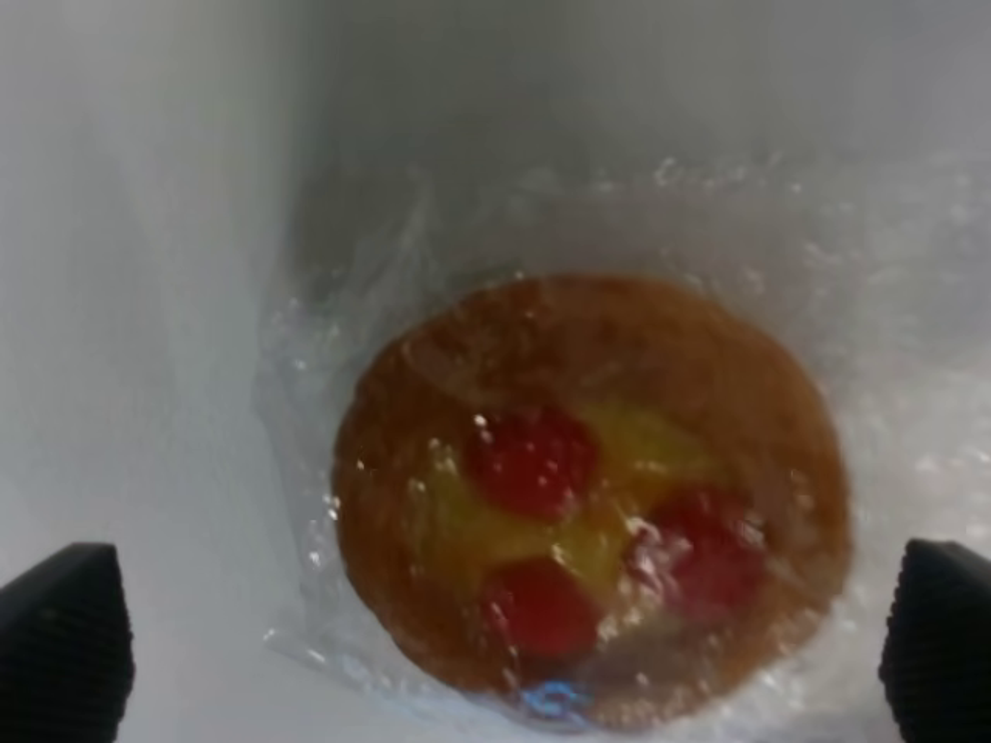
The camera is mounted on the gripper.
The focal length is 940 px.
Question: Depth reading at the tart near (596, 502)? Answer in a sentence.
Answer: Judging by eye, the tart near (596, 502) is 12.2 cm from the camera.

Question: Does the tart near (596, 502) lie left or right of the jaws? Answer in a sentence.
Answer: To bring the tool in line with the tart near (596, 502), nudge it right.

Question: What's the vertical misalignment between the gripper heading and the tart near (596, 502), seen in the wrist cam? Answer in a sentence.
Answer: In the tool frame, the up-or-down offset from the tool line to the tart near (596, 502) is 1.1 cm up.

